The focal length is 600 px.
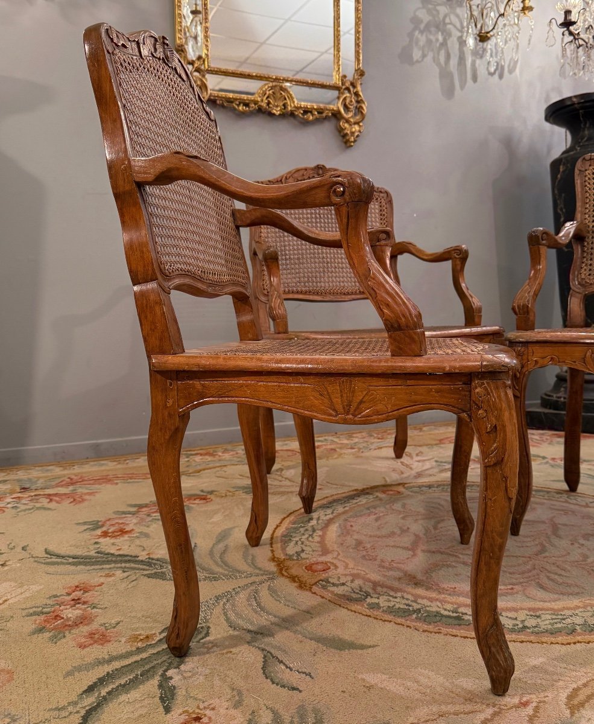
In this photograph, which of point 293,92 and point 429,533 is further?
point 293,92

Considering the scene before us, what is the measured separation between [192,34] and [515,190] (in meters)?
1.76

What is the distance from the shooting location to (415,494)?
179 cm

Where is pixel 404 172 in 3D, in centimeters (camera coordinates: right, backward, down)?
(51, -286, -91)

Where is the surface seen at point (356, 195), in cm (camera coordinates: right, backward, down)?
(8, -80, -22)

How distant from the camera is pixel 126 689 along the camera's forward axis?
2.87ft

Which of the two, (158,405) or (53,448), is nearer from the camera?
(158,405)

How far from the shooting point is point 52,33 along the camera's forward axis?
2287mm

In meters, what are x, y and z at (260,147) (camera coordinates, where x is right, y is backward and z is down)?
(-0.16, -2.60, -0.94)

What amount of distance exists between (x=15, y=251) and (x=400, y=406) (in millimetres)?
1977

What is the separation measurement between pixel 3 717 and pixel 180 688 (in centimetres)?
24

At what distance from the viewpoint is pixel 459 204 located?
299 cm

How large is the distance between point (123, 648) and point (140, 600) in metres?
0.17

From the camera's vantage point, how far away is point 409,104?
9.38 feet

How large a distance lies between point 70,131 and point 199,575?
1.85 meters

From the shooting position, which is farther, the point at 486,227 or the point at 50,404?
the point at 486,227

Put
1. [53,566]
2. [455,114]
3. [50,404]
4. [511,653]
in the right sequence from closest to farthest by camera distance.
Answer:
[511,653], [53,566], [50,404], [455,114]

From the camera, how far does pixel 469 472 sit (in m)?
2.04

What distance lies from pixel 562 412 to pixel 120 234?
2098 millimetres

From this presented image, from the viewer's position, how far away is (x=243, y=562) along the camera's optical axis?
4.30 feet

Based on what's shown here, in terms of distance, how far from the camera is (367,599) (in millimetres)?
1145

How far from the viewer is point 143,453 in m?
2.48

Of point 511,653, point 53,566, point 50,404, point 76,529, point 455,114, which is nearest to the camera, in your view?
point 511,653
